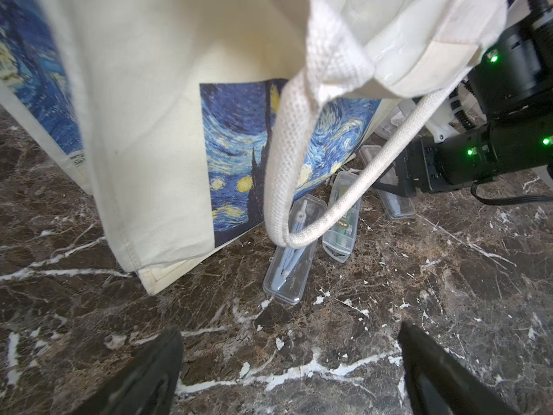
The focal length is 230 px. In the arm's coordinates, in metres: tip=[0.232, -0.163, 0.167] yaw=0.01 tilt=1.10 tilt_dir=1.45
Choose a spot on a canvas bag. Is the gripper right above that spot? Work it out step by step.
Canvas bag: pixel (153, 55)
Where the gripper would land: (249, 364)
Error right in the image ≈ -0.065 m
Error up in the image ≈ 0.079 m
Image right, in the arm's axes = (cos(yaw), sin(yaw)) = (cos(0.01), sin(0.01)) = (1.000, 0.010)
Image up, in the arm's axes = (-sin(yaw), cos(yaw)) = (-0.010, 1.000)
Move = error right · image right + error up · image up = -0.065 · (1.000, 0.010) + 0.079 · (-0.010, 1.000) = (-0.066, 0.078) m
New position = tip + move = (0.232, -0.163) + (-0.066, 0.078) = (0.166, -0.085) m
Length of the move = √((-0.066)² + 0.078²) = 0.102 m
Lined up (within 0.02 m)? 0.102 ≥ 0.02, so no
